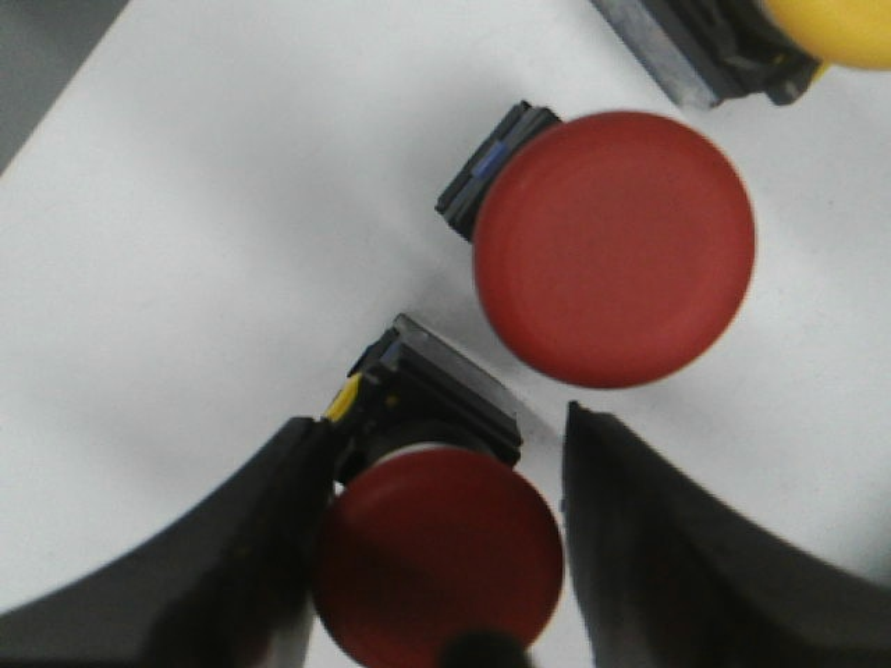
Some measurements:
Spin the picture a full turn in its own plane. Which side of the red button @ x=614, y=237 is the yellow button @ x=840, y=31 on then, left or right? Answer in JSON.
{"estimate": "right"}

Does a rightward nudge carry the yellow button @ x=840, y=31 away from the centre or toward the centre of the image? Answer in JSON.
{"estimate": "away from the centre"}

